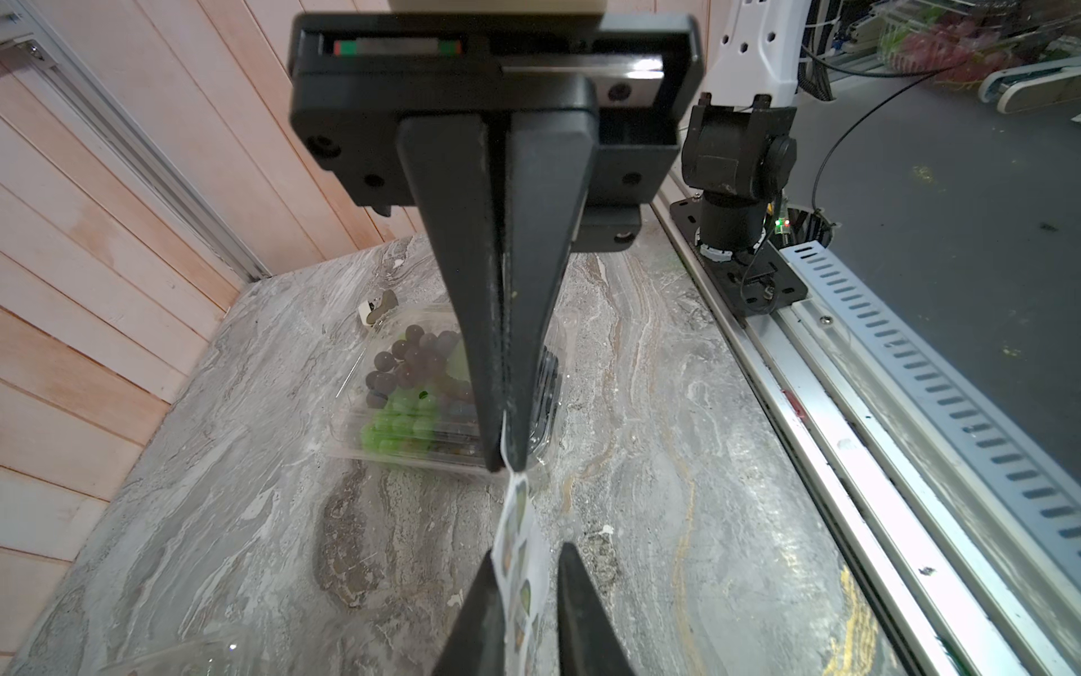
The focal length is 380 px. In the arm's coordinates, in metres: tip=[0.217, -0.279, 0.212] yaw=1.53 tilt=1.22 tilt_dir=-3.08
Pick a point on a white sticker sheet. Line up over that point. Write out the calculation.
White sticker sheet: at (515, 526)
Where the gripper would land: (531, 560)
Error right in the image ≈ 0.002 m
Error up in the image ≈ 0.002 m
Image right, in the arm's axes = (cos(yaw), sin(yaw)) = (cos(1.53), sin(1.53)) = (0.041, 0.999)
Image up, in the arm's axes = (-sin(yaw), cos(yaw)) = (-0.999, 0.041)
Move = error right × image right + error up × image up = 0.002 × (0.041, 0.999) + 0.002 × (-0.999, 0.041) = (-0.002, 0.002) m
Target = tip + move = (0.217, -0.279) + (-0.002, 0.002) = (0.215, -0.277) m
Length of the move = √((-0.002)² + 0.002²) = 0.003 m
Lined up already (within 0.02 m)? 0.003 < 0.02, so yes
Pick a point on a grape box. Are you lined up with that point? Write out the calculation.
Grape box: at (409, 399)
Where the gripper would land: (531, 560)
Error right in the image ≈ -0.146 m
Error up in the image ≈ 0.160 m
Image right, in the arm's axes = (cos(yaw), sin(yaw)) = (cos(1.53), sin(1.53)) = (0.041, 0.999)
Image up, in the arm's axes = (-sin(yaw), cos(yaw)) = (-0.999, 0.041)
Move = error right × image right + error up × image up = -0.146 × (0.041, 0.999) + 0.160 × (-0.999, 0.041) = (-0.166, -0.139) m
Target = tip + move = (0.217, -0.279) + (-0.166, -0.139) = (0.051, -0.418) m
Length of the move = √((-0.166)² + (-0.139)²) = 0.217 m
Lined up (within 0.02 m)? 0.217 ≥ 0.02, so no
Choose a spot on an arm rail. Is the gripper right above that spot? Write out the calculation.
Arm rail: at (818, 363)
Where the gripper would land: (531, 560)
Error right in the image ≈ 0.191 m
Error up in the image ≈ 0.175 m
Image right, in the arm's axes = (cos(yaw), sin(yaw)) = (cos(1.53), sin(1.53)) = (0.041, 0.999)
Image up, in the arm's axes = (-sin(yaw), cos(yaw)) = (-0.999, 0.041)
Move = error right × image right + error up × image up = 0.191 × (0.041, 0.999) + 0.175 × (-0.999, 0.041) = (-0.167, 0.198) m
Target = tip + move = (0.217, -0.279) + (-0.167, 0.198) = (0.050, -0.081) m
Length of the move = √((-0.167)² + 0.198²) = 0.259 m
Lined up (within 0.02 m)? 0.259 ≥ 0.02, so no
